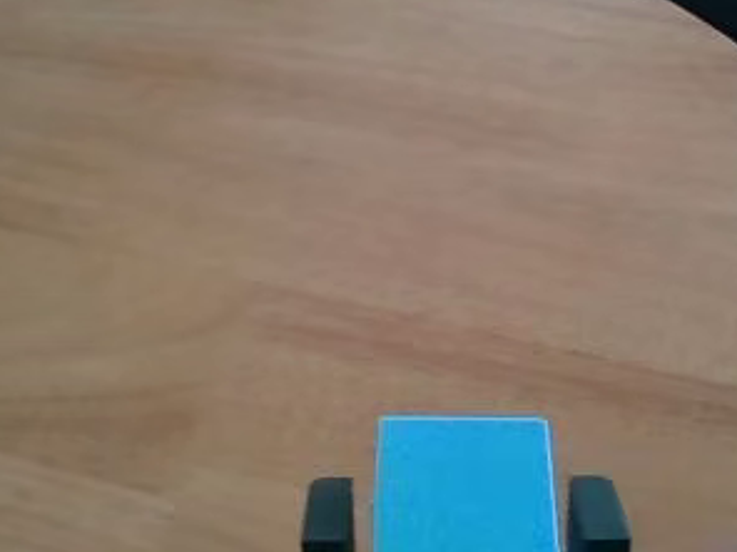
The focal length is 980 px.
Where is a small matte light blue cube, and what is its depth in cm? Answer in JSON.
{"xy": [466, 503], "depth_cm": 16.2}
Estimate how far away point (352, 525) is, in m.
0.165
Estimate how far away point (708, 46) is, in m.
0.382
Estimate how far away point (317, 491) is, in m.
0.171
